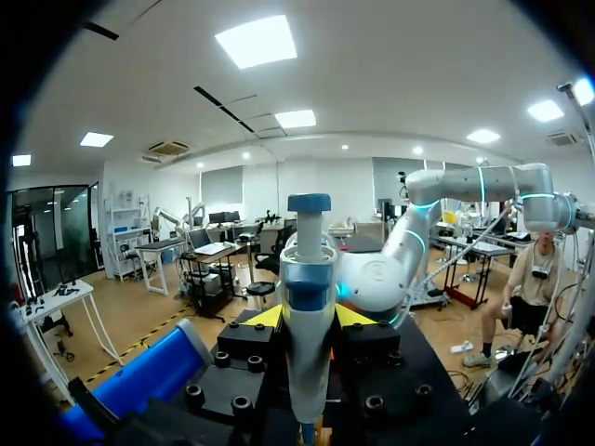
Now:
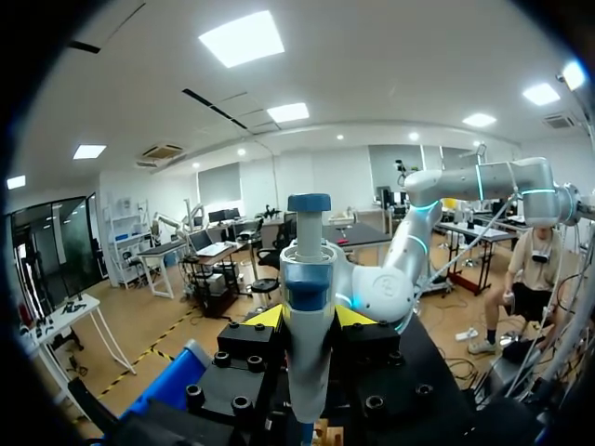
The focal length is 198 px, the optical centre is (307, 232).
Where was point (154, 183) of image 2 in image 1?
[158, 179]
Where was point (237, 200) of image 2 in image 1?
[238, 203]
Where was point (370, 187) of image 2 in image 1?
[372, 198]
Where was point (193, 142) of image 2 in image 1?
[200, 141]
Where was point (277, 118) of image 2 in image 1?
[284, 124]
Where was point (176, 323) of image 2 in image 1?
[168, 320]
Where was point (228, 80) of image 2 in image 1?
[239, 81]
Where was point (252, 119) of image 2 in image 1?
[259, 123]
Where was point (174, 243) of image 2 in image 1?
[172, 240]
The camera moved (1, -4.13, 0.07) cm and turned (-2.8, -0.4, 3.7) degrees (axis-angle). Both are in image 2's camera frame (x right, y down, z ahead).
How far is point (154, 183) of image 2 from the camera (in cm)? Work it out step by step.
In image 1: (158, 179)
Lens distortion: too large to triangulate
Estimated depth ≈ 400.3 cm
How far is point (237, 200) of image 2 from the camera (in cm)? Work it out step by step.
In image 1: (238, 203)
Lens distortion: small
Without the rotation = (238, 203) rotated by (2.8, 0.4, -3.7) degrees = (237, 198)
Shift in y = 198 − 200 = -2 px, too small to triangulate
Estimated depth ≈ 555.4 cm
